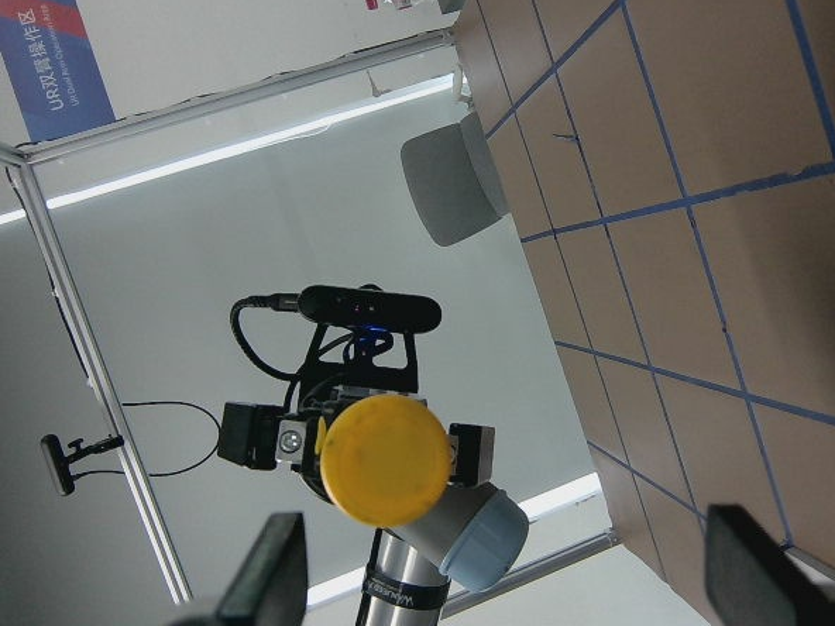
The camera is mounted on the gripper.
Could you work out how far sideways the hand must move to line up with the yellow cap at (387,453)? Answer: left by 3.2 centimetres
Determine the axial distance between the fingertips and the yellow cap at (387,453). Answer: 3.8 centimetres
